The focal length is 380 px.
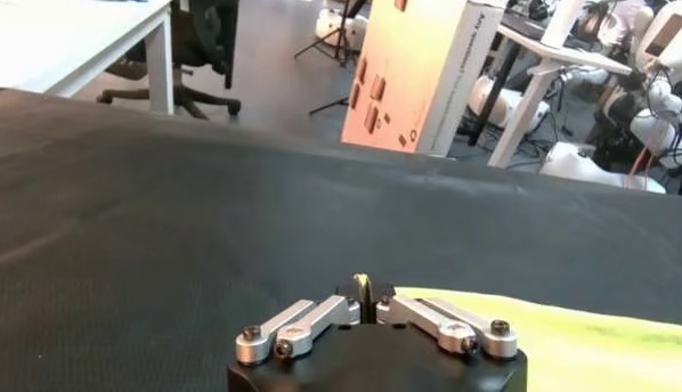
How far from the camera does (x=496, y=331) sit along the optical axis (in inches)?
6.27

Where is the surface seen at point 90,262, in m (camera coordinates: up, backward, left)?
(-0.036, -0.203, 0.135)

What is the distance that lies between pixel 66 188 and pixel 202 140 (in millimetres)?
104

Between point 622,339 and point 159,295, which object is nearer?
point 159,295

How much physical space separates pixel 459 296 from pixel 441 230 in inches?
2.56

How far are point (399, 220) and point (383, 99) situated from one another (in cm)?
112.1

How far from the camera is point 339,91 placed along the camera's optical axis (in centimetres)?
262.4

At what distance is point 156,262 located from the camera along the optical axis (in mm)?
212

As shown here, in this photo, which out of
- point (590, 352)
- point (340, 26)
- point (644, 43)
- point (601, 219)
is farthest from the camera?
point (340, 26)

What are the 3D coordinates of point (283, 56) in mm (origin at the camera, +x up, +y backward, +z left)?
(1083, -2927, 447)

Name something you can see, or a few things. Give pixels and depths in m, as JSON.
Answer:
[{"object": "shirt", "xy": [577, 344], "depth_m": 0.229}]

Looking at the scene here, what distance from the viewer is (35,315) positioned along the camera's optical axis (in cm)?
17.5

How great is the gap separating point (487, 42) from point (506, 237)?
80.1 centimetres

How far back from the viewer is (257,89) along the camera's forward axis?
7.652 ft

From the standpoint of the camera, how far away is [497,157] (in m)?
1.460

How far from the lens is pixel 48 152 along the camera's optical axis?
10.39 inches

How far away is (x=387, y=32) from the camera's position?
1312mm

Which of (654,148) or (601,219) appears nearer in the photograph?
(601,219)
